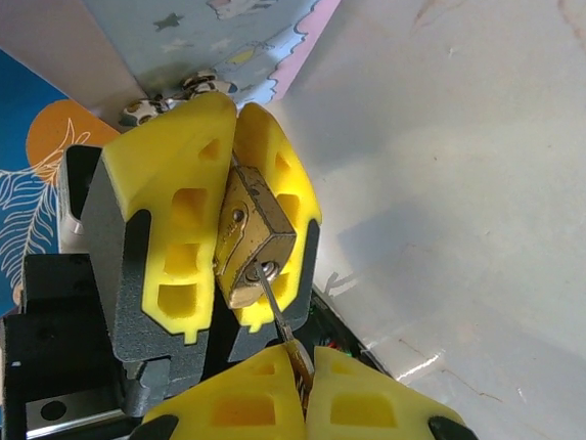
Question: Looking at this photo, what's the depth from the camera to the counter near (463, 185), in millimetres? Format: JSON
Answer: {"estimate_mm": 105}

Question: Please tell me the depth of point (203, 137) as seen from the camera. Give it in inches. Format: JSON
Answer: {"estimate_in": 3.8}

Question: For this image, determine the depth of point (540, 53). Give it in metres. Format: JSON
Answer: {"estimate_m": 0.067}

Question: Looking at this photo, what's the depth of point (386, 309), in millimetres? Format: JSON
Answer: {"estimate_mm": 236}

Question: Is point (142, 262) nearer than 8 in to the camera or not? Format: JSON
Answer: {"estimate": true}

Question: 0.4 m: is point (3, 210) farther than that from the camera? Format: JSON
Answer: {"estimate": true}

